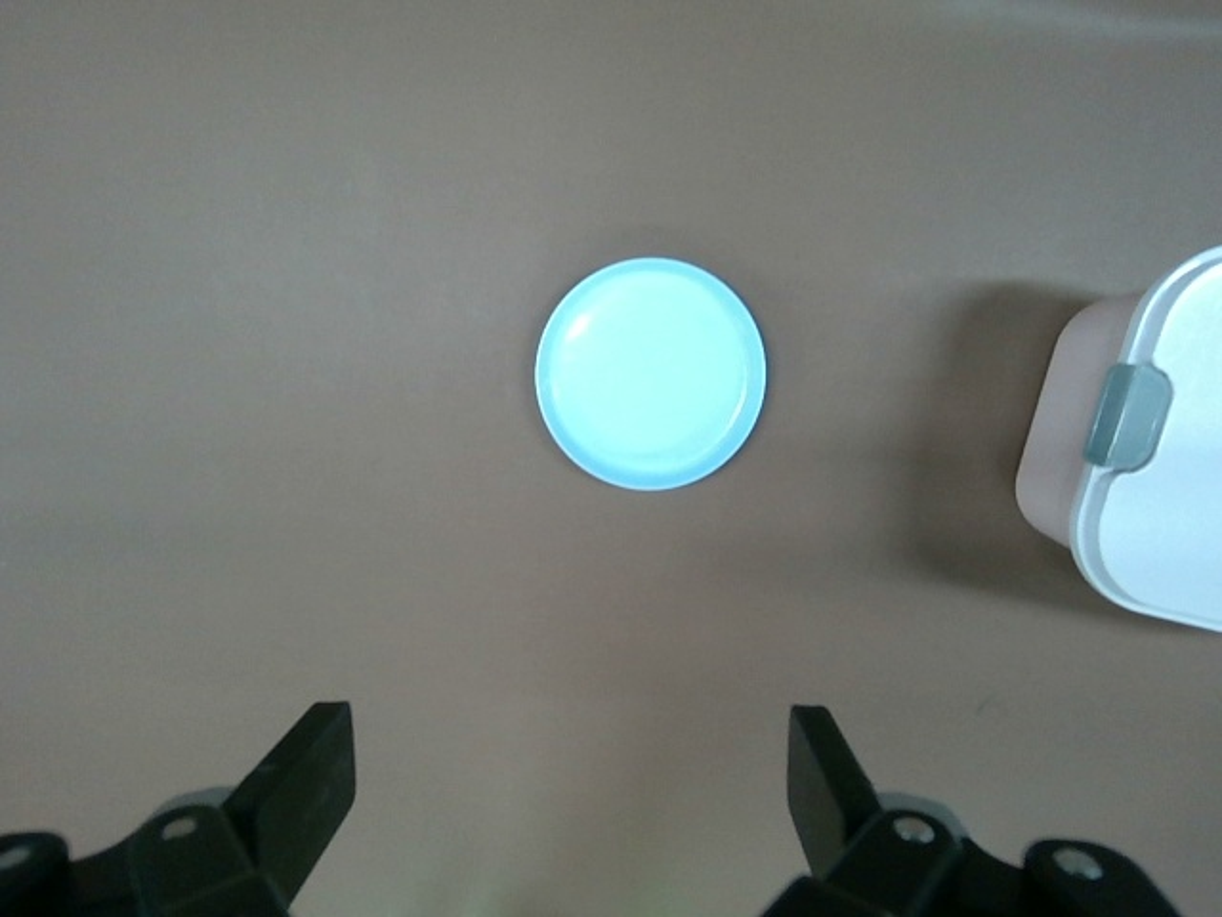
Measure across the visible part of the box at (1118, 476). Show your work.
Actual size ~ 21.0 cm
Edges: (1118, 298), (1118, 604)
Size in the image = 604 - 298 = 306 px
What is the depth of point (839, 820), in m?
0.116
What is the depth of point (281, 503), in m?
0.645
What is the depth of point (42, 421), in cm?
64.3
